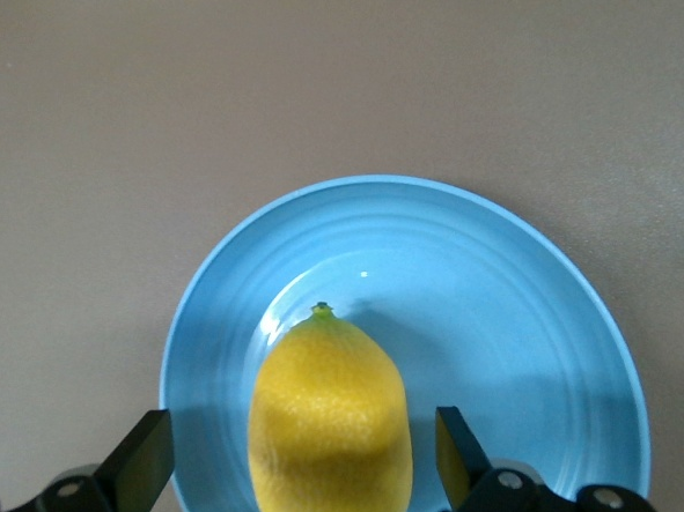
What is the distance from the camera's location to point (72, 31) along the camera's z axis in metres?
0.27

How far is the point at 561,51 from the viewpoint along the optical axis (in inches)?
7.31

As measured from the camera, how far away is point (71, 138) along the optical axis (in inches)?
10.48

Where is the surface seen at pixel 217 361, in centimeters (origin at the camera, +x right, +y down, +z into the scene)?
(-5.8, 4.9, 20.8)

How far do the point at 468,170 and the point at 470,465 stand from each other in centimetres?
12.3

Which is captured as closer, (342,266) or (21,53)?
(342,266)

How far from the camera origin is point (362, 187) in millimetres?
181

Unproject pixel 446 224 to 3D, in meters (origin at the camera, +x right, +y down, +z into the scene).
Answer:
(0.042, -0.013, 0.180)

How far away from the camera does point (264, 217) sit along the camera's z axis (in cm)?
18.6

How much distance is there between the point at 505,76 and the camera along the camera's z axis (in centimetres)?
19.2

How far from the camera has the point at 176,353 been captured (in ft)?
0.66

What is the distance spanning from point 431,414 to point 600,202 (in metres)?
0.11

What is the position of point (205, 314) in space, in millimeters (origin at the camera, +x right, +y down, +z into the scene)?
(-62, 27, 202)

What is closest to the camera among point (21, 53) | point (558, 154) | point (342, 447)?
point (342, 447)

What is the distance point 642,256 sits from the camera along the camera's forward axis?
17.5 cm

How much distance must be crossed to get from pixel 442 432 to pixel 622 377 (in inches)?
2.77

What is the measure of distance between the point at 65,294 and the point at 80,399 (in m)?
0.06

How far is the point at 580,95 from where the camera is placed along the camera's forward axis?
7.21 inches

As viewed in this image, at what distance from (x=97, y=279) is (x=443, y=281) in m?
0.20

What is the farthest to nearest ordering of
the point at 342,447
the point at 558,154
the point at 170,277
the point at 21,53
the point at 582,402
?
the point at 21,53
the point at 170,277
the point at 558,154
the point at 582,402
the point at 342,447

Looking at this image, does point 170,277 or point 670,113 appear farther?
point 170,277

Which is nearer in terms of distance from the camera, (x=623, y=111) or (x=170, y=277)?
(x=623, y=111)

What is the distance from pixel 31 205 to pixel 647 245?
0.33 m
